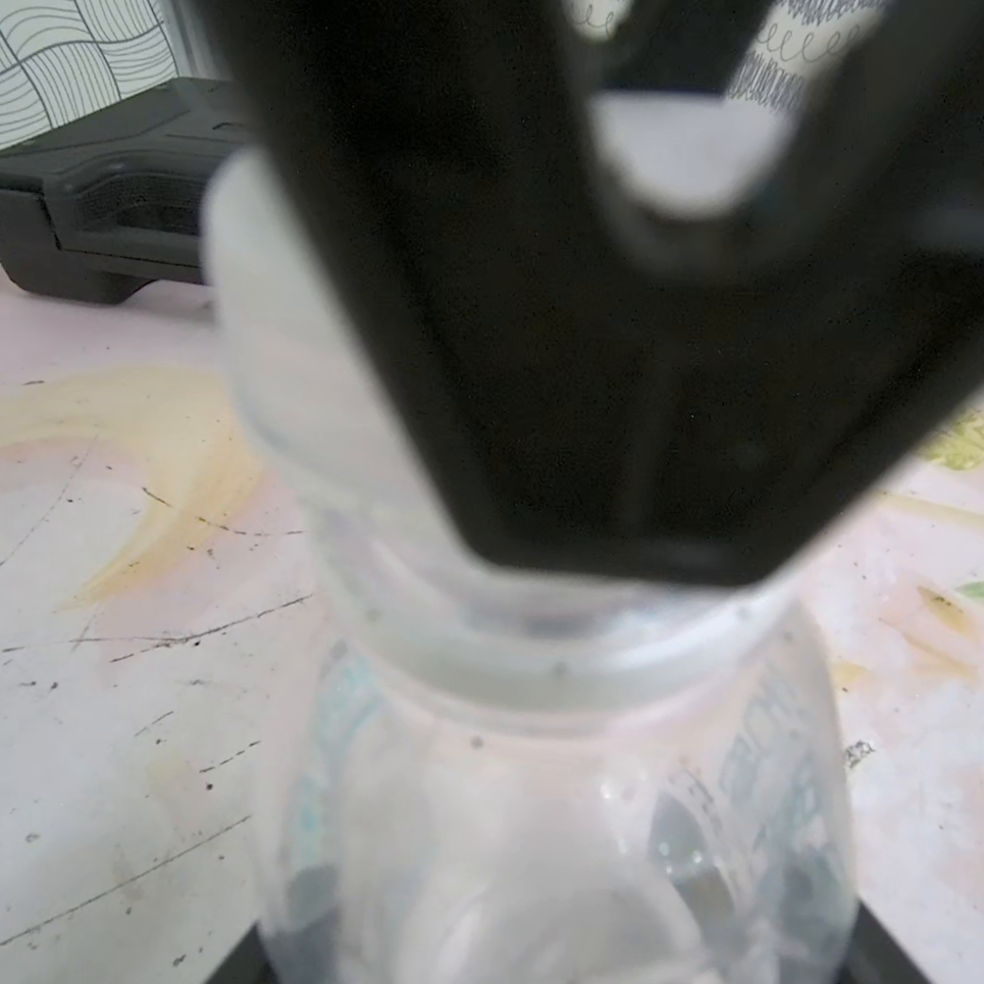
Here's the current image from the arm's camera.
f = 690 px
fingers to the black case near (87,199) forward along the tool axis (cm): 31.4
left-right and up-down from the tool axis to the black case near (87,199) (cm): left: 23.9, up: 6.3
